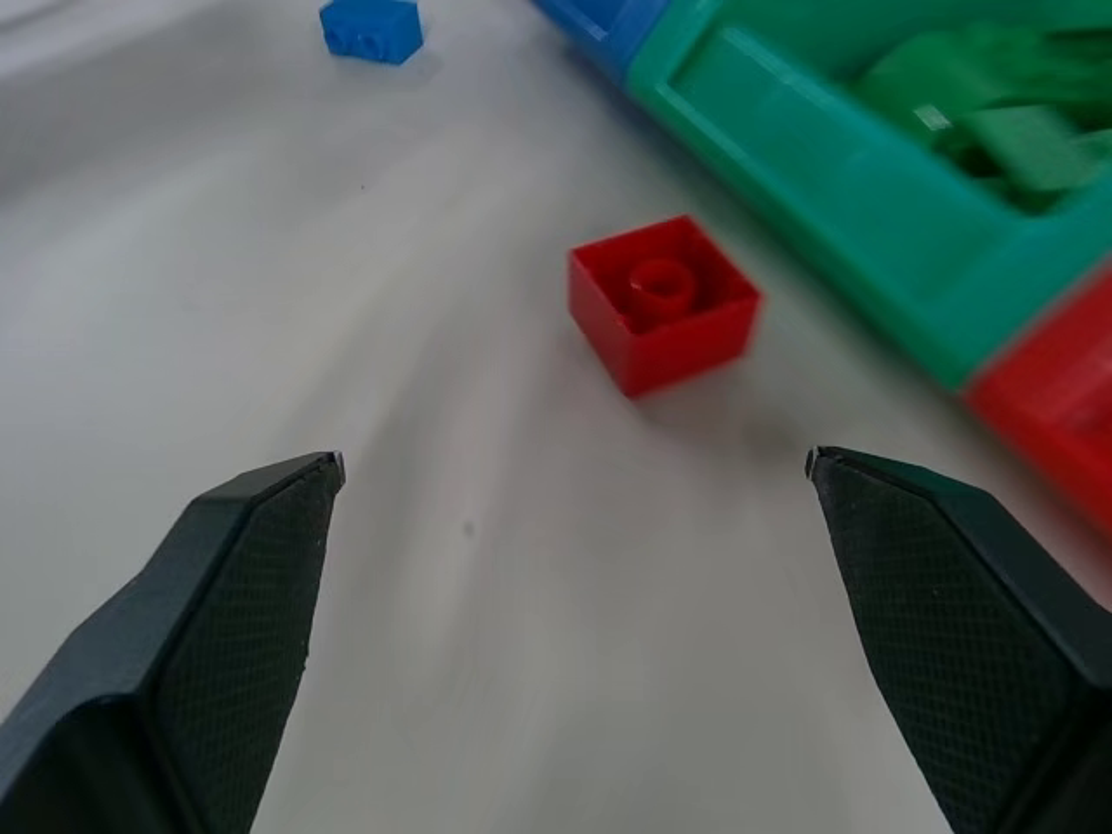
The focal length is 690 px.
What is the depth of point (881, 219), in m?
0.137
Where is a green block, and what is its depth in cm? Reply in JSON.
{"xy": [951, 270], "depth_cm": 12.7}
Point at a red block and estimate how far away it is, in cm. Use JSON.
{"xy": [662, 304], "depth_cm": 15.6}
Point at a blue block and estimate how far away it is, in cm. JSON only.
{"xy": [372, 30], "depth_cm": 24.5}
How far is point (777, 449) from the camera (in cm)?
15.7
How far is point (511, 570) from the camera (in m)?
0.144
